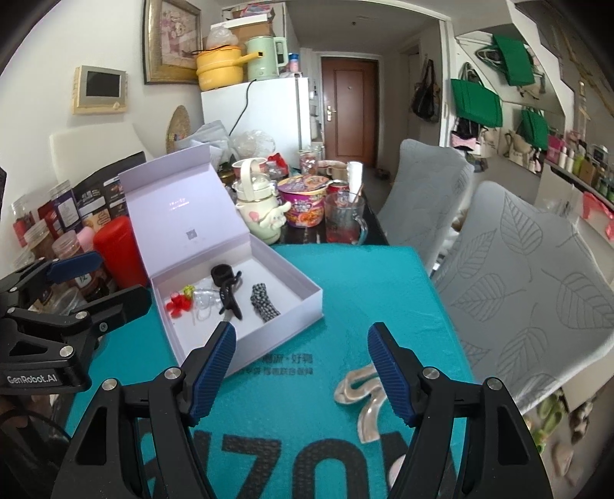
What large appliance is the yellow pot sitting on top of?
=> A white refrigerator
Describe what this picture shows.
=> Black gripper jaws reach over a table with a teal covering, where an open pale box holds small hair accessories, with jars, a teapot and mugs behind it and chairs with grey covers to the right.
Camera-to-teal mat at (383, 291) range (centimetres)? Leave out the unit.
=> 38.9
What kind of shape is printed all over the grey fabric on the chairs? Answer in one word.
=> Leaves
Is point (228, 105) in excess of 200 centimeters from the lens?
=> No.
